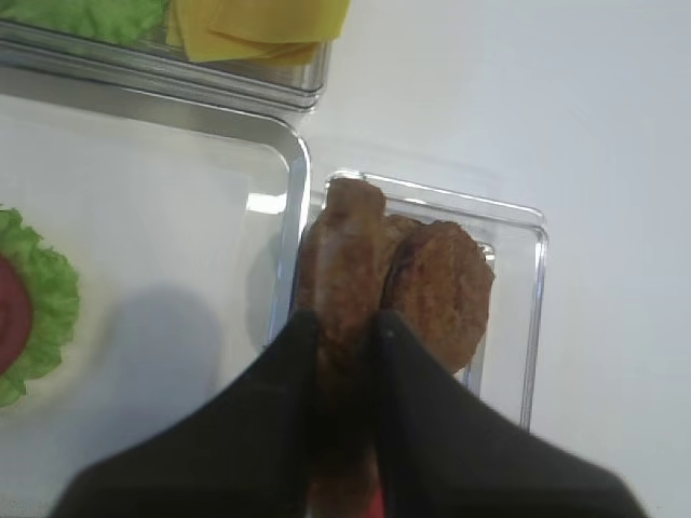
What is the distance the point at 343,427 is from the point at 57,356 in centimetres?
22.7

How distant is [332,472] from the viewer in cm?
10.9

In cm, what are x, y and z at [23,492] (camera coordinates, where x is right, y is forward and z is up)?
(-17.2, 28.0, -13.2)

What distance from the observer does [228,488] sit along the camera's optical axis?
0.170ft

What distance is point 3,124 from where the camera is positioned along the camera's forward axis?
297 mm

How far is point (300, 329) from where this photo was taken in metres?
0.105

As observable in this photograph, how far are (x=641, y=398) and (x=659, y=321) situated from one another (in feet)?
0.186

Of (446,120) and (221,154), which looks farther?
(446,120)

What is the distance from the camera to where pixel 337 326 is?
10.7cm

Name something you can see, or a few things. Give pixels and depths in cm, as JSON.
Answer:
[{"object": "brown patty", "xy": [343, 271], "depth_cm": 10.9}]

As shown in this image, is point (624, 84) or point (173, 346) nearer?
point (173, 346)

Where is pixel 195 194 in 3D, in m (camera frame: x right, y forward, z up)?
(-0.091, 0.317, 0.029)

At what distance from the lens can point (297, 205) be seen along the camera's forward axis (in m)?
0.318

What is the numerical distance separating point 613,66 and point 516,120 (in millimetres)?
95

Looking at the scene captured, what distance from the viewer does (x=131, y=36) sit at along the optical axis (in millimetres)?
282

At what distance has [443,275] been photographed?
29.7 cm

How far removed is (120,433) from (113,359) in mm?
40

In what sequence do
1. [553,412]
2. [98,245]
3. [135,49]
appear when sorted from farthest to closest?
[553,412] > [98,245] > [135,49]
